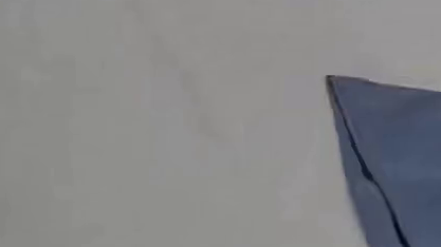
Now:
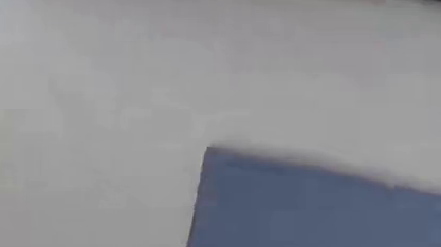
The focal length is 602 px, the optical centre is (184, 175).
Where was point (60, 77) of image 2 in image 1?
out of view
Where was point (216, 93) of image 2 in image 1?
out of view
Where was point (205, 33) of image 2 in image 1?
out of view
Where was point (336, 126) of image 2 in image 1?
out of view
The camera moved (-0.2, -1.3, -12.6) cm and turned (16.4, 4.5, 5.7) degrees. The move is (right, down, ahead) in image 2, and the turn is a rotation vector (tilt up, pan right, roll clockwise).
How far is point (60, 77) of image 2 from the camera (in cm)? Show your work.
Match in image 1: out of view, so can't triangulate
Estimated depth ≈ 65.5 cm
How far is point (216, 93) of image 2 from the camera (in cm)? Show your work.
Match in image 1: out of view, so can't triangulate
Estimated depth ≈ 65.3 cm
